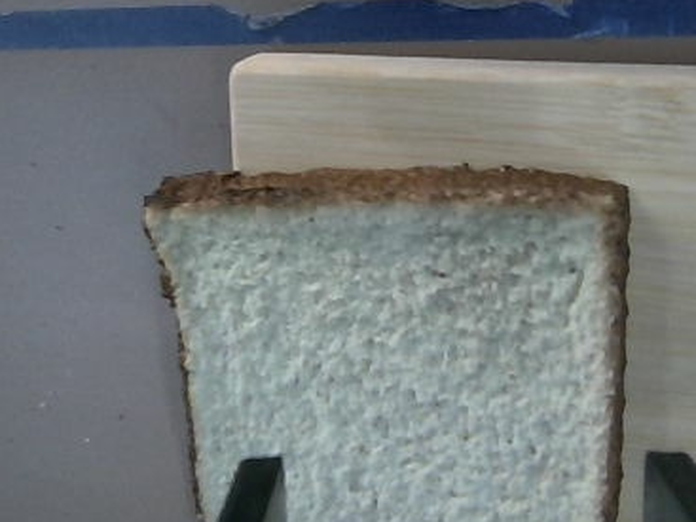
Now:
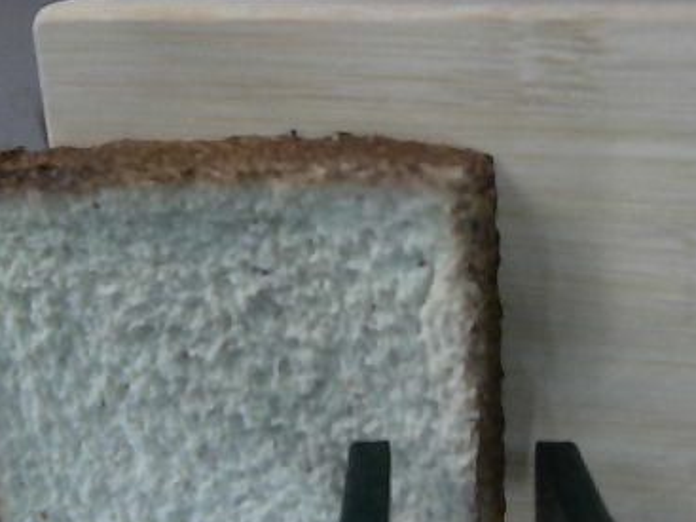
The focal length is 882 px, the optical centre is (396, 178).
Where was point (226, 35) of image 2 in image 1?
[387, 88]
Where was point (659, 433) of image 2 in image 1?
out of view
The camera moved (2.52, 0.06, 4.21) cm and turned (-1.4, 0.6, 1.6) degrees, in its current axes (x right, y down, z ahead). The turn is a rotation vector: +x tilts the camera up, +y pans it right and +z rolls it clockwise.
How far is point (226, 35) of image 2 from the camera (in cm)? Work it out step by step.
In image 1: (387, 88)
Lens distortion: small
With the camera's turn undone = (387, 88) rotated by (1.4, -0.6, -1.6) degrees = (375, 67)
Shift in x = 375 - 226 = 149 px
Pixels from centre = 375 - 396 = -21 px
Depth = (focal length * move right - pixels from centre * move ahead) / shift = (882 * 2.52 - (-21) * 4.21) / 149 = (2222.64 - (-88.41)) / 149 = 2311.05 / 149 = 15.5 cm
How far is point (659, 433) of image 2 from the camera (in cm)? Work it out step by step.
In image 1: out of view, so can't triangulate
Depth by eye ~ 16.2 cm
